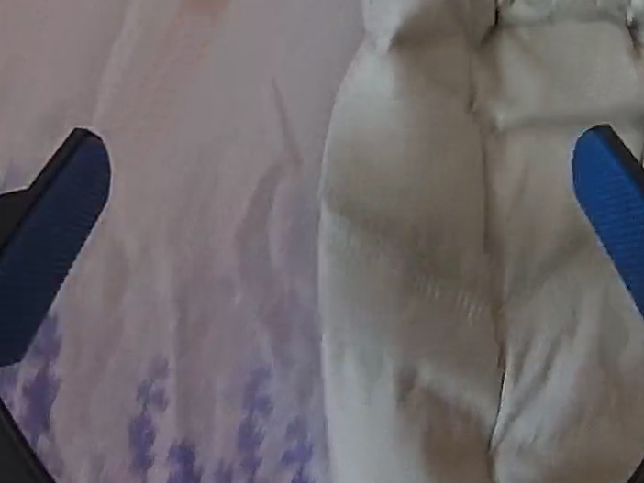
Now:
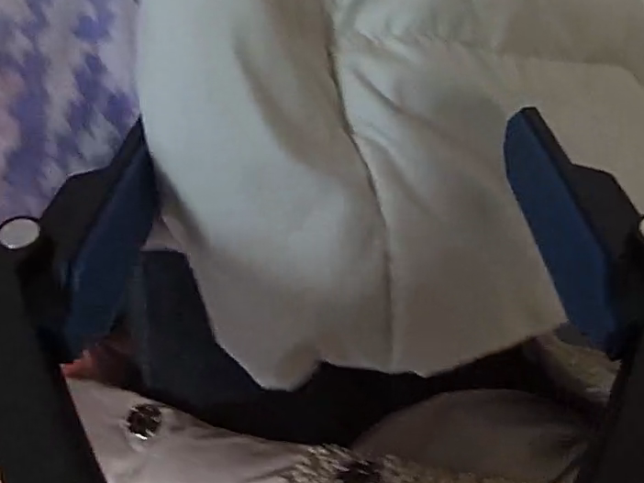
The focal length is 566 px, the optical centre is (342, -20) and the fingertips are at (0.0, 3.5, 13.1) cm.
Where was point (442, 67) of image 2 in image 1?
[586, 450]
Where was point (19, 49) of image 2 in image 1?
out of view
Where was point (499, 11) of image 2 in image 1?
out of view
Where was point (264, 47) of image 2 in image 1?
out of view
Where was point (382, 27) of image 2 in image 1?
[531, 435]
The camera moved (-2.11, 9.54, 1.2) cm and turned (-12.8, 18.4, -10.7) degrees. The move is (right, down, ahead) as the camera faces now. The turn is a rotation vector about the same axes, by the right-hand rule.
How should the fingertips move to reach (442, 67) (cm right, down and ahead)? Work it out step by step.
Same point in image 1: (586, 450)
Lens distortion: too large to triangulate
Depth by eye: about 14.4 cm
Right of the camera = (x - centre x) * depth / focal length = (442 - 342) * 14.4 / 566 = 2.5 cm
Down from the camera = (y - centre y) * depth / focal length = (67 - (-20)) * 14.4 / 566 = 2.2 cm
From the fingertips = (right, down, depth) - fingertips = (2.5, 2.2, 14.4) - (0.0, 3.5, 13.1) = (2.5, -1.3, 1.3) cm
Would the fingertips close on that exact spot? no
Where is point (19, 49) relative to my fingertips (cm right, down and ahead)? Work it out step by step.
Same point in image 1: out of view, so can't triangulate
Depth by eye: about 11.3 cm
Right of the camera: about -7.4 cm
Down from the camera: about 1.6 cm
From the fingertips = (right, down, depth) - fingertips = (-7.4, 1.6, 11.3) - (0.0, 3.5, 13.1) = (-7.4, -1.9, -1.8) cm
Would the fingertips close on that exact spot? no
